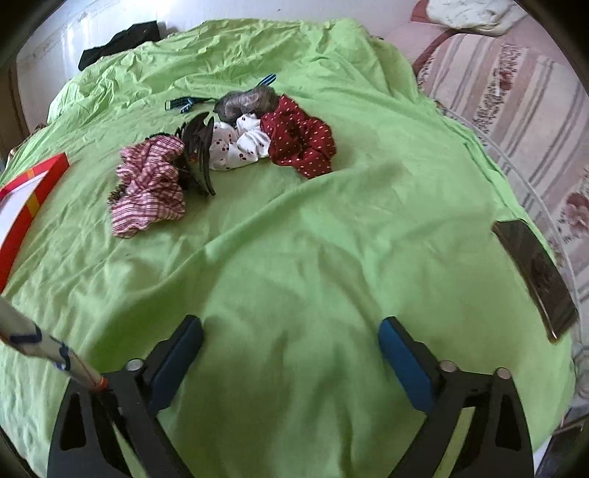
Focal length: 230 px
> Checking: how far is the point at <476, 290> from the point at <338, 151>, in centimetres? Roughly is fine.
approx. 19 centimetres
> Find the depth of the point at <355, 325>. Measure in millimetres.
approx. 109 millimetres
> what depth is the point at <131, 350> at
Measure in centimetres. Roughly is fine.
approx. 9 centimetres
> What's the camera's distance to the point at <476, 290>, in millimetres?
approx. 126 millimetres
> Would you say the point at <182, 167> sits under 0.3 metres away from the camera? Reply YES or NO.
YES
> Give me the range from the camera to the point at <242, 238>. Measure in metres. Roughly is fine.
approx. 0.15 metres
